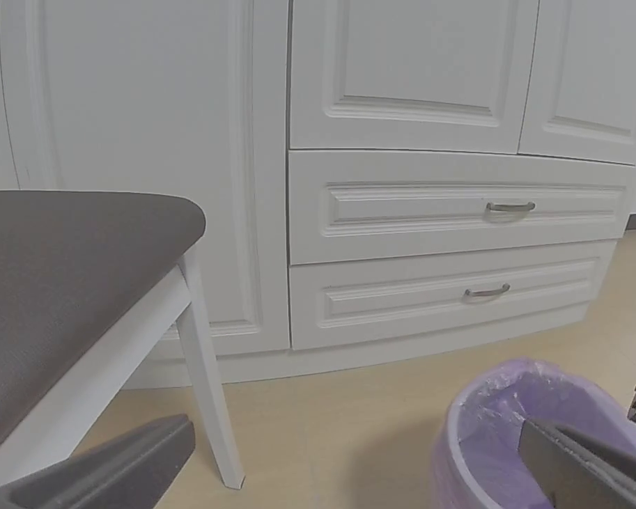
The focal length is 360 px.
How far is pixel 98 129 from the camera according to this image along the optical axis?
43.7 cm

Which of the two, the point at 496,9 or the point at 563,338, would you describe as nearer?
the point at 496,9

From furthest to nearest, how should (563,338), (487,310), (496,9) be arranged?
(563,338), (487,310), (496,9)

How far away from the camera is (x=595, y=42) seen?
0.488 metres

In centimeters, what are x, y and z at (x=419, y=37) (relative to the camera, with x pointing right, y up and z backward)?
(14.0, 31.3, -45.6)

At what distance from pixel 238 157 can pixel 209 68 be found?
126 millimetres

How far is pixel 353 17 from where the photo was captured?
431mm

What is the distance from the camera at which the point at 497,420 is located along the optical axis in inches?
14.16

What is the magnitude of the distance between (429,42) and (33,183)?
0.609 meters

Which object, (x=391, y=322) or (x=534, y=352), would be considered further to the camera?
(x=534, y=352)

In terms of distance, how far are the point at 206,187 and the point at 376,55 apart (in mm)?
303

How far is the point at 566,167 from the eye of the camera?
1.930 feet

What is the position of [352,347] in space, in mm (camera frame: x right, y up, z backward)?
(67, -182, -697)

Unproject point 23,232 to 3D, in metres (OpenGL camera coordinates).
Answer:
(-0.232, 0.016, -0.241)

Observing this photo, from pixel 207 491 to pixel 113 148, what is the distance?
0.515 meters

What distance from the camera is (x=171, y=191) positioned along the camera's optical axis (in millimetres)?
496

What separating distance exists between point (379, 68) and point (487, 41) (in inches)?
7.34

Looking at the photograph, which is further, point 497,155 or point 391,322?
point 391,322

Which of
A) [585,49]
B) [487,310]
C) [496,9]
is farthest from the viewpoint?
[487,310]

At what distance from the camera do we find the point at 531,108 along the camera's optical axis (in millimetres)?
531

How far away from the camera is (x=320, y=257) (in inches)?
22.99

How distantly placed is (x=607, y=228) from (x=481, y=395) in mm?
627

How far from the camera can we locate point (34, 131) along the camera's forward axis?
16.36 inches
